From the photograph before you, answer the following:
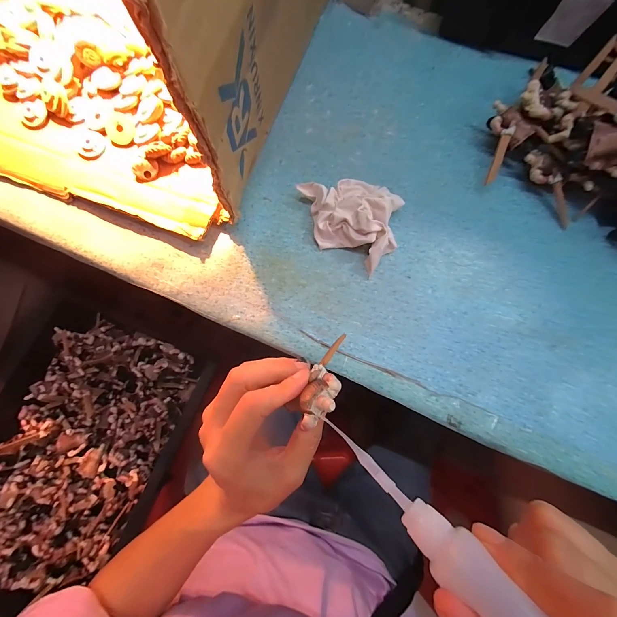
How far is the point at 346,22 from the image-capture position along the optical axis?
329 mm

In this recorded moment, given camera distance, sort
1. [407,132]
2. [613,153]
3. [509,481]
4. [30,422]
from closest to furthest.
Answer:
1. [613,153]
2. [407,132]
3. [509,481]
4. [30,422]

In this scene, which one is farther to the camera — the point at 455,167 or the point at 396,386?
the point at 455,167

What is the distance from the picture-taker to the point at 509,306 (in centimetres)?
26.0

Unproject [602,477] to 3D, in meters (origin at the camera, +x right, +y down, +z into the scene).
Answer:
(0.238, 0.137, 0.228)

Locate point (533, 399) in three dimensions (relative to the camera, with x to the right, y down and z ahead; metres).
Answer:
(0.193, 0.078, 0.241)

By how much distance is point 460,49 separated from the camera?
32.4 centimetres

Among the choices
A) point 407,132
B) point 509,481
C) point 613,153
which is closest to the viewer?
point 613,153

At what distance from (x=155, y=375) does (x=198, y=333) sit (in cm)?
62.4

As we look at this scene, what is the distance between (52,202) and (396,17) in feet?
1.42

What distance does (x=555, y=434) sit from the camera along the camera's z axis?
0.770ft

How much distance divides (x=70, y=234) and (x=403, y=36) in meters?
0.42

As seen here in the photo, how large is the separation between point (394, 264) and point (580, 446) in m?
0.21

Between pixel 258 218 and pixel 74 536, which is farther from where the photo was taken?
pixel 74 536

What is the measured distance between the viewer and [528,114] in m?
0.26

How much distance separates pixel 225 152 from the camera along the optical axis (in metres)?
0.20

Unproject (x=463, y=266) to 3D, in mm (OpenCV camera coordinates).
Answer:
(147, -40, 268)

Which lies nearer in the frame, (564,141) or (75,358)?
(564,141)

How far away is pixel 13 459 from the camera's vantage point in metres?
0.46

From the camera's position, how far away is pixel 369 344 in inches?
9.91

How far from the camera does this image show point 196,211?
0.27 meters

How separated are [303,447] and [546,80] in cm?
40.2

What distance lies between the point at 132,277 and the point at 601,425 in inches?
16.90
